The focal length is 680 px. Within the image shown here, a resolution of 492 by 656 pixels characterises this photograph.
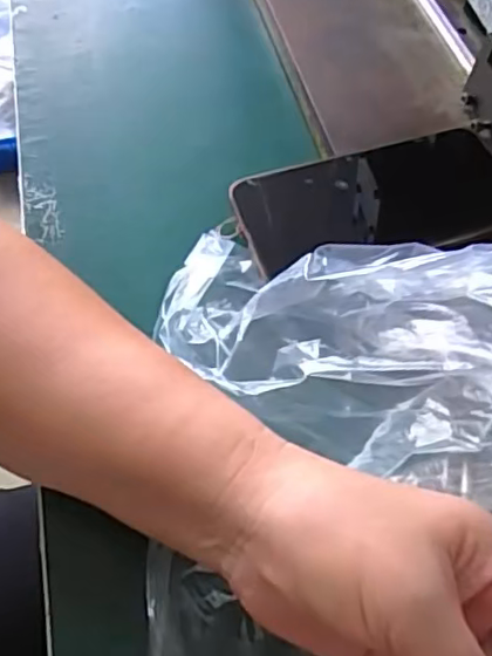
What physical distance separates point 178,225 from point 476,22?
0.918ft

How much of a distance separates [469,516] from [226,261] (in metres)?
0.185

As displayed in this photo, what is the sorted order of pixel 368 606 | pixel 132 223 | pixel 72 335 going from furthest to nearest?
pixel 132 223
pixel 72 335
pixel 368 606

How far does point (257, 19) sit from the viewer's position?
0.501 meters

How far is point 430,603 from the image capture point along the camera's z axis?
0.738 feet

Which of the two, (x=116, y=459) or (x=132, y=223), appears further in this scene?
(x=132, y=223)

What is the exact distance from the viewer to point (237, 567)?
0.262 metres

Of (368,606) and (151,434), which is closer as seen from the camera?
(368,606)

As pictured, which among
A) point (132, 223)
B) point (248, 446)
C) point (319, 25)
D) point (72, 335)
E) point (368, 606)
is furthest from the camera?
point (319, 25)

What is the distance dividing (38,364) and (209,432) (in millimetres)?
78

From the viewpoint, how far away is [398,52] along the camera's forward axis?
0.452 metres

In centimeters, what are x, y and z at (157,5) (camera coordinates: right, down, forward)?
(-7.0, -25.5, 50.5)

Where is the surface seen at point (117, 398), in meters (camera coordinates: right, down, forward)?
(-0.050, 0.026, 0.272)

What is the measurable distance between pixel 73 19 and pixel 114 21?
0.103 ft

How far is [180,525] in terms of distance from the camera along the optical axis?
0.272 metres

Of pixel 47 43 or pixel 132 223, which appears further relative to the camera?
pixel 47 43

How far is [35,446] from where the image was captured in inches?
11.63

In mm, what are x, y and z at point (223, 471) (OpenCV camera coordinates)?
(-8, 49, 256)

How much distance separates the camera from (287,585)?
9.55 inches

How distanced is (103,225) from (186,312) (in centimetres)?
9.6

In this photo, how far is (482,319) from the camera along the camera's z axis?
31.9cm

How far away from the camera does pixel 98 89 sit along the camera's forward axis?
45.9cm

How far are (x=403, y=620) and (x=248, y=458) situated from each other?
69 mm
